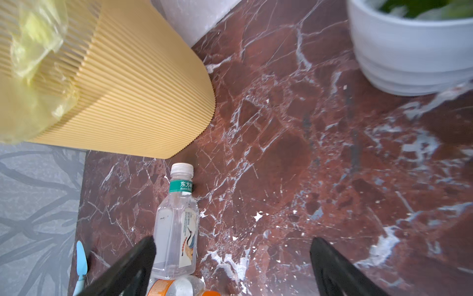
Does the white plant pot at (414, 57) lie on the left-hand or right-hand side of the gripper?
Right.
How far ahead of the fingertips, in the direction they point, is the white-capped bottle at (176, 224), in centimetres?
Approximately 11.7 centimetres.
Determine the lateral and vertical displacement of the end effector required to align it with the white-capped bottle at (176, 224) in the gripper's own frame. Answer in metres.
Left 0.079 metres, down 0.121 metres.
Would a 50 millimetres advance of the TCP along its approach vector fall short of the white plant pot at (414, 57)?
Yes.
